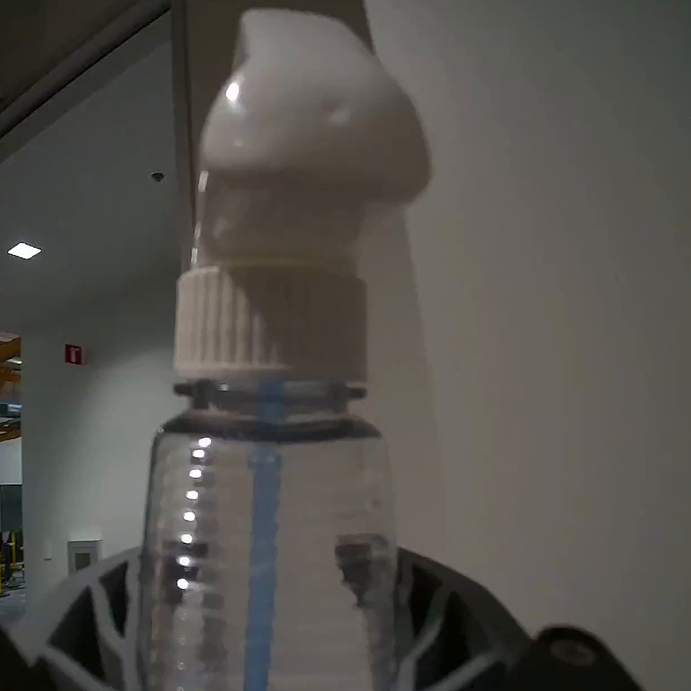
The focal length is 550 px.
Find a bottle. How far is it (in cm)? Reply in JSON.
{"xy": [267, 567], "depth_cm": 8.3}
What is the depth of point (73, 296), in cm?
342.9
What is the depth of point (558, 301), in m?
0.349
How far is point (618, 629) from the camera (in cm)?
30.8
